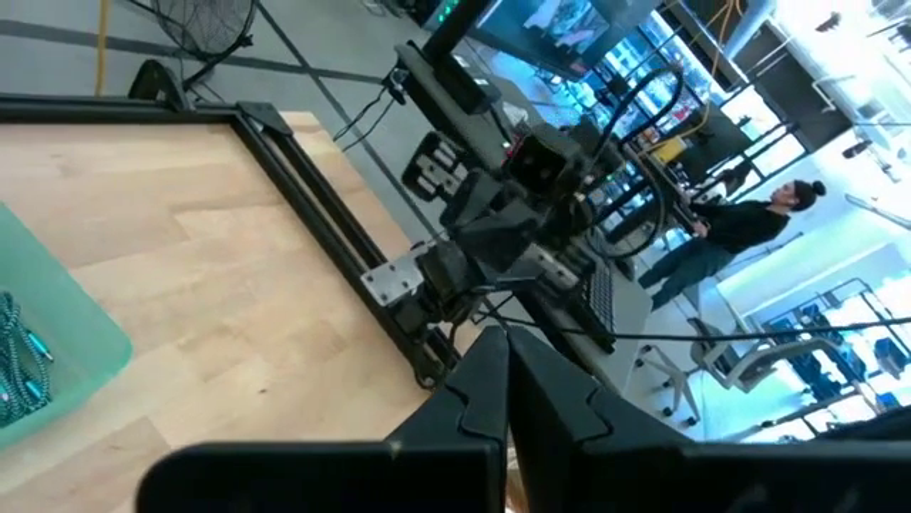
How much space is there between your fingertips and the teal bin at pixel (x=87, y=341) in meters? No need to be exact.
=> 0.36 m
